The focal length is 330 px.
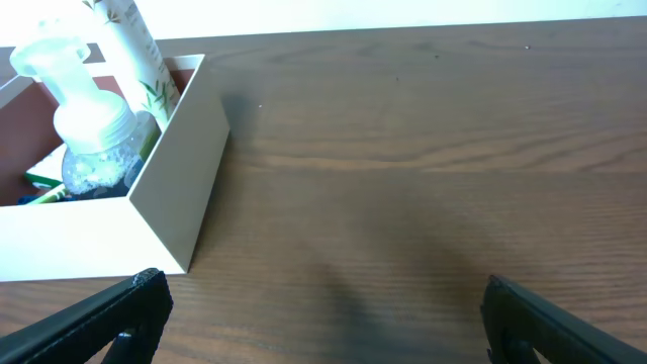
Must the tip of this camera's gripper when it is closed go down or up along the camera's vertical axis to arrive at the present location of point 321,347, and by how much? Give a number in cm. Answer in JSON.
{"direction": "down", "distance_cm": 7.4}

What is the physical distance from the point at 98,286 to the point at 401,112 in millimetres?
340

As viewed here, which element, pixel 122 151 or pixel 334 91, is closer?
pixel 122 151

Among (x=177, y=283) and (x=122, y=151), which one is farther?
(x=177, y=283)

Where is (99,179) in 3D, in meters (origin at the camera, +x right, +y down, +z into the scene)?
(-0.134, -0.001, 0.198)

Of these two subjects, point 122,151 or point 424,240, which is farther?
point 424,240

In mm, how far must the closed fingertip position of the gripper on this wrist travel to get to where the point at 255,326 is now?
153

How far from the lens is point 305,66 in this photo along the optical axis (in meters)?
0.48

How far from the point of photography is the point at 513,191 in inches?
11.37

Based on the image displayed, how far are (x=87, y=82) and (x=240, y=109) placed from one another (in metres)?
0.23

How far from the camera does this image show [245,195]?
31.2 cm

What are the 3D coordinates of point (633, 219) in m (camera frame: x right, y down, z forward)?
(0.250, 0.031, 0.259)

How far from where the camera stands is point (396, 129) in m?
0.36

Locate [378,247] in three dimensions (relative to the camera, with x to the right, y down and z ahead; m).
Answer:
(0.046, 0.053, 0.261)

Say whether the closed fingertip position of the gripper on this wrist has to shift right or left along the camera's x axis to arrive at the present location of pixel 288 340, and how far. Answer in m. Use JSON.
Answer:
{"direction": "left", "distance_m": 0.021}

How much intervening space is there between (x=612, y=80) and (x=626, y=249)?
0.866 feet

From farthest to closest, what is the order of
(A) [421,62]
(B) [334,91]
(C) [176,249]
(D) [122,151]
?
(A) [421,62] > (B) [334,91] > (C) [176,249] > (D) [122,151]

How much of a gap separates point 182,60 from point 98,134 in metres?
0.16

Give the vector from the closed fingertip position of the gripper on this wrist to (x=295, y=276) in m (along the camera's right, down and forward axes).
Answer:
(-0.019, 0.038, 0.155)

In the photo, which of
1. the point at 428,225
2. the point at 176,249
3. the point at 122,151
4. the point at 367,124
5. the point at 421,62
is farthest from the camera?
the point at 421,62

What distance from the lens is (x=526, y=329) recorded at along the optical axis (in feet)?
0.24

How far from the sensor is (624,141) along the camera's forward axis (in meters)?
0.32

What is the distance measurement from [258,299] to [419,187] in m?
0.17

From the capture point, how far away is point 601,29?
48.8cm

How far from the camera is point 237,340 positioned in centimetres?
22.0

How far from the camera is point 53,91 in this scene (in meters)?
0.18

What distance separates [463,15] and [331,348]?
549mm
